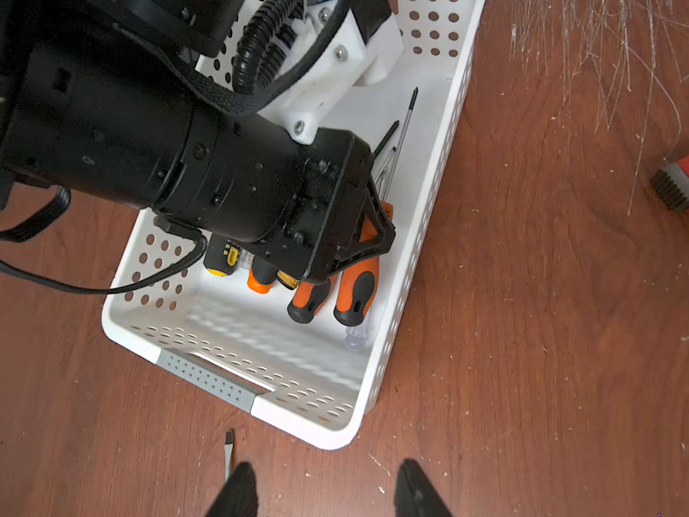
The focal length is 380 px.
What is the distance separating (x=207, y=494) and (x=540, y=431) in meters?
0.259

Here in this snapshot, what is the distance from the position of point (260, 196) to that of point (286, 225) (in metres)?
0.022

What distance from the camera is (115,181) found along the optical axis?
0.127 meters

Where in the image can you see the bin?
[410,270]

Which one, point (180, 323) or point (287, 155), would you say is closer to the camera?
point (287, 155)

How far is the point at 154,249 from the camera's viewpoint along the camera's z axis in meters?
0.296

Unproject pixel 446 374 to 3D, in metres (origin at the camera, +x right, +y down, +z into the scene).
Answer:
(0.073, 0.079, 0.274)

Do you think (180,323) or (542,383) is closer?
(542,383)

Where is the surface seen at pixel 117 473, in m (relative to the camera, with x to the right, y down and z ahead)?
(-0.207, 0.184, 0.331)

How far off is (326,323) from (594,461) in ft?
0.644

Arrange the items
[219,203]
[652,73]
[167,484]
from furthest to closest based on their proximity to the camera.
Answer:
[167,484]
[652,73]
[219,203]

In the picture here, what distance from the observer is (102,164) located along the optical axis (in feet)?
0.395

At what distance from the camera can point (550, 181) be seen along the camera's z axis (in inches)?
11.29

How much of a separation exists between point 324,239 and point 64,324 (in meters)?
0.368

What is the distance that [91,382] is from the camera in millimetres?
363

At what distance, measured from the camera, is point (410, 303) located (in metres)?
0.293

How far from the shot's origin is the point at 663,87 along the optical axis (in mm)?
282

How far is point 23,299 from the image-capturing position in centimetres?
41.6
